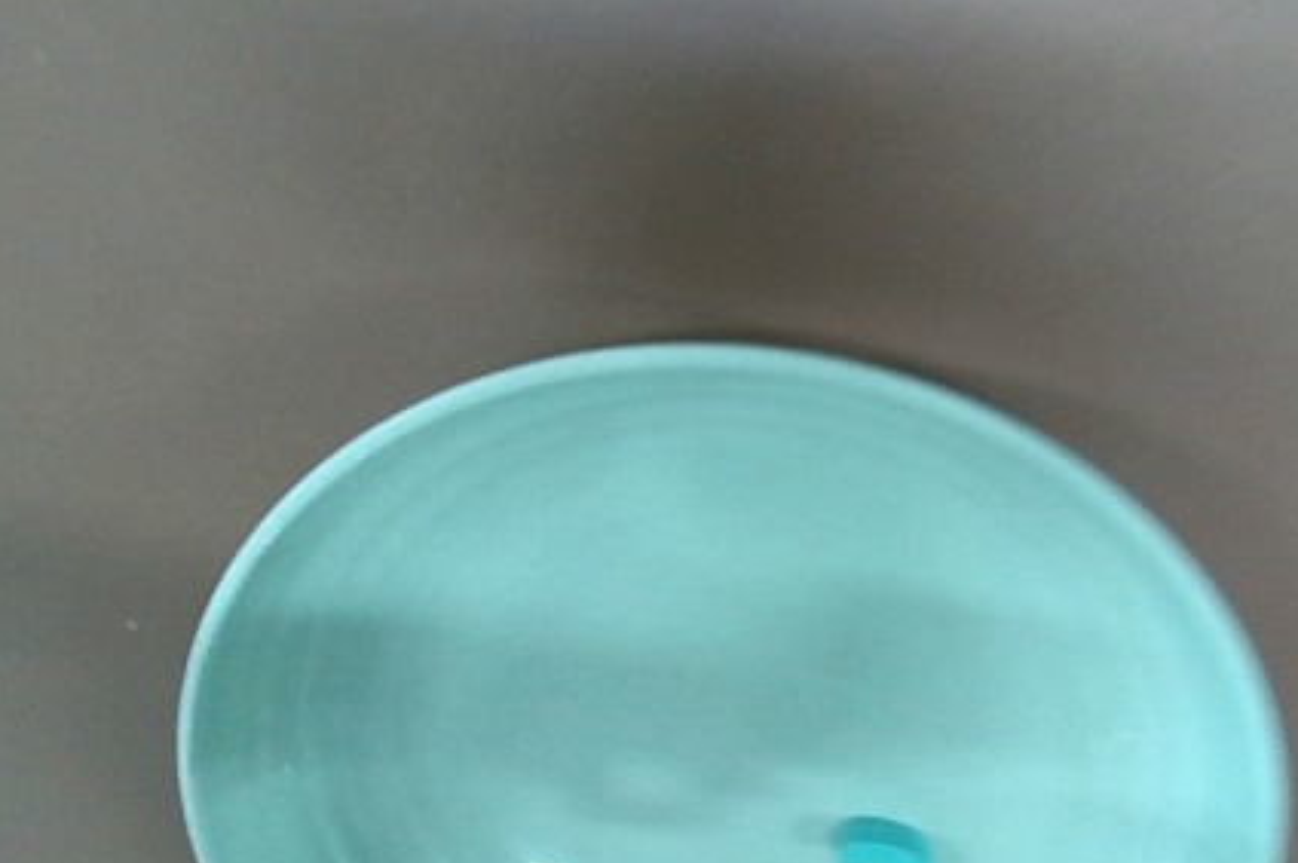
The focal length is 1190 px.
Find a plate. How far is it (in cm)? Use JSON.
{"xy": [717, 662], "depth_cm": 22.1}
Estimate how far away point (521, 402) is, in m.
0.183
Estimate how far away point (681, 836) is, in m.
0.241
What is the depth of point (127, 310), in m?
0.198
